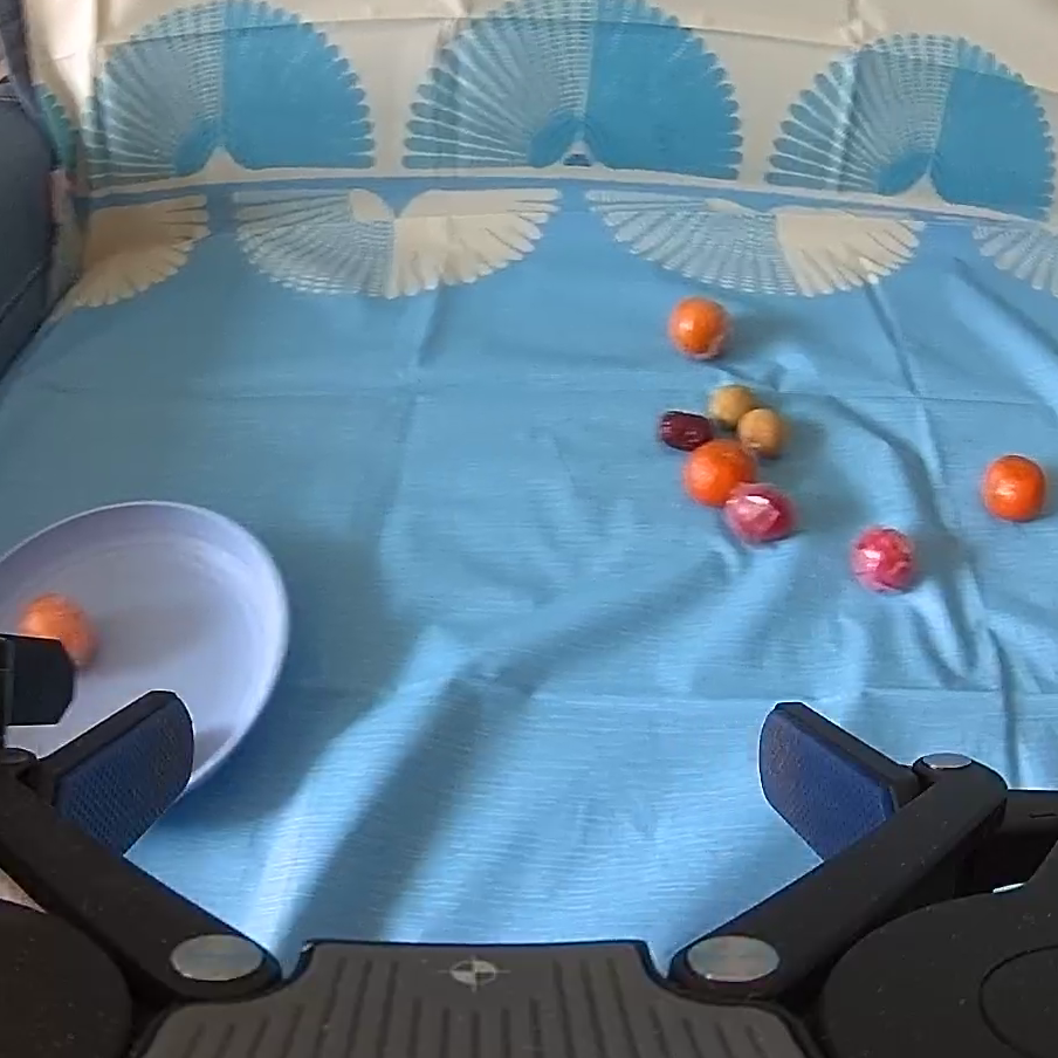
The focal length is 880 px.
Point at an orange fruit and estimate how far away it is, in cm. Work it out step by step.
Location: (721, 467)
Endpoints: (688, 493), (744, 448)
Size in the image = sqrt((744 - 688)^2 + (493 - 448)^2) = 72 px
Real size ≈ 3.8 cm
Depth = focal length * real size / size in the image = 880 * 3.8 / 72 = 46.4 cm
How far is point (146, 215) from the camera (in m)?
0.71
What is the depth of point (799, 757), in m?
0.12
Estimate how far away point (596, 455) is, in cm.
49.2
